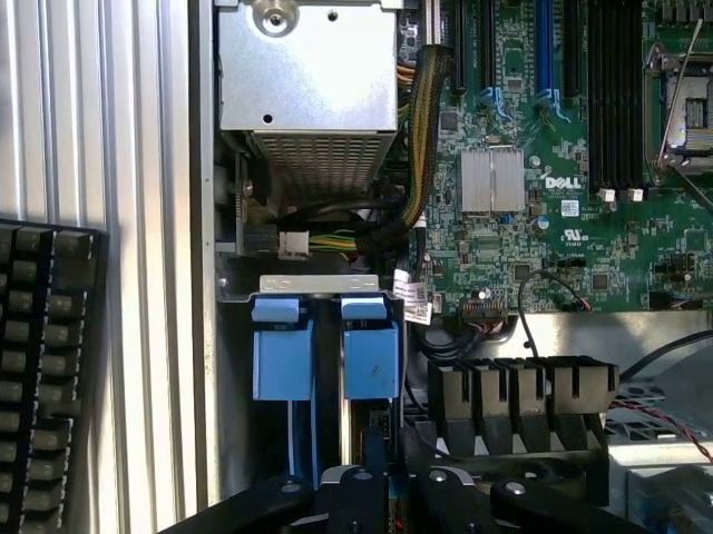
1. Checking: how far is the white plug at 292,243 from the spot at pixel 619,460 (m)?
0.207 metres
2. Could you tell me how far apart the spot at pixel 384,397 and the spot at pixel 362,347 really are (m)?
0.021 metres
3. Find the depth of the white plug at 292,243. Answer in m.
0.213 metres
